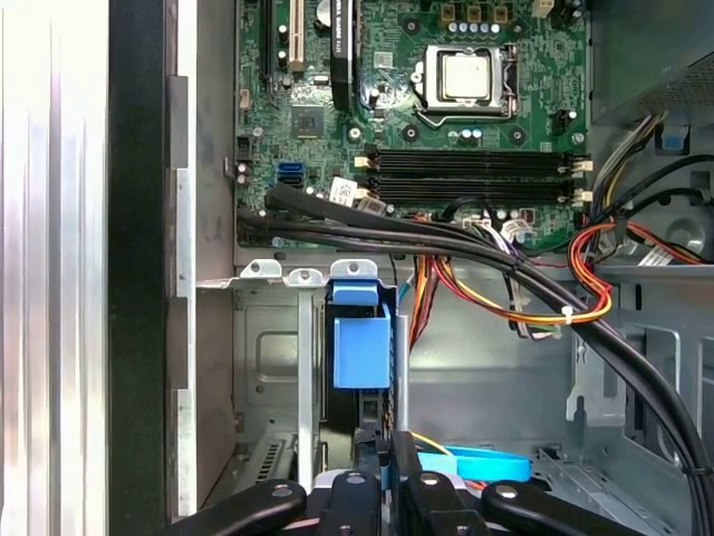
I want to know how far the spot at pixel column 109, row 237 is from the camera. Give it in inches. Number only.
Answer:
5.7
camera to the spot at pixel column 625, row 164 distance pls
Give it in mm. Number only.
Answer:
303
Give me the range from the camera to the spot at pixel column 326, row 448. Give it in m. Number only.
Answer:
0.169
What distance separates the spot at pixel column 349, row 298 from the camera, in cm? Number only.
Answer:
16.1
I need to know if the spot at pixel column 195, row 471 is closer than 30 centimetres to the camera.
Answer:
yes
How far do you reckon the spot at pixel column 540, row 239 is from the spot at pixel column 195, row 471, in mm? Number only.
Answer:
261
